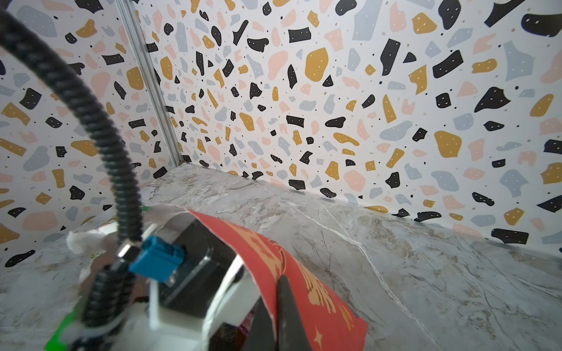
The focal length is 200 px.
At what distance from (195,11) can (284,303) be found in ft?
2.20

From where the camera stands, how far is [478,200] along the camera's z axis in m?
0.43

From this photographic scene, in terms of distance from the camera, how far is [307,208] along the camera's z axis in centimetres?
54.6

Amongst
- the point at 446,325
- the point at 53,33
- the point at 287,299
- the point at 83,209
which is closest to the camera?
the point at 287,299

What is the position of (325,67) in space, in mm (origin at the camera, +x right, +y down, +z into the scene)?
(112, -229, 451)

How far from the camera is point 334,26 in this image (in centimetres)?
41.1

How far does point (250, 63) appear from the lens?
0.52 meters

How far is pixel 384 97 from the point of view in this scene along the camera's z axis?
0.43 m

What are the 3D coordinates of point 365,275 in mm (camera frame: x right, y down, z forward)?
(171, 184, 379)

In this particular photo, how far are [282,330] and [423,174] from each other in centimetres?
52.5

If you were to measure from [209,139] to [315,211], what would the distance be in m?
0.45

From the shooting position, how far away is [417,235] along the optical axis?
452 millimetres

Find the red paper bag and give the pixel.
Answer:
[303, 282]

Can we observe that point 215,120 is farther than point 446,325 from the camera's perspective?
Yes

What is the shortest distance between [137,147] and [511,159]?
3.294 ft

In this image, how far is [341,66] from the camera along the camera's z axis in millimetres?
437

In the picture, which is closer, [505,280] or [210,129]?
[505,280]

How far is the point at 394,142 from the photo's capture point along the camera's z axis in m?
0.46
